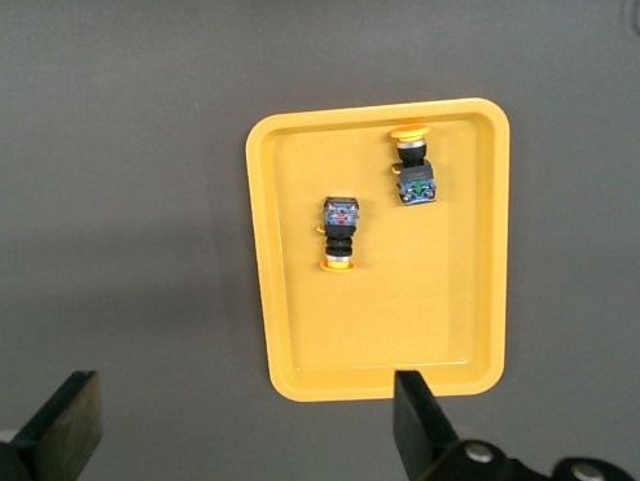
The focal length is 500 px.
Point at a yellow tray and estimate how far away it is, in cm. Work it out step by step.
Position in the image: (420, 304)
Edges: (257, 257), (505, 244)
Apparent size = √((505 - 257)² + (257 - 244)²) = 248 px
Actual size ≈ 26.5 cm
Distance from the camera = focal length · actual size / apparent size = 500 · 26.5 / 248 = 53.4 cm
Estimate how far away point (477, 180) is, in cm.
53.8
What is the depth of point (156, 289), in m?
0.599
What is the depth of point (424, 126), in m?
0.510
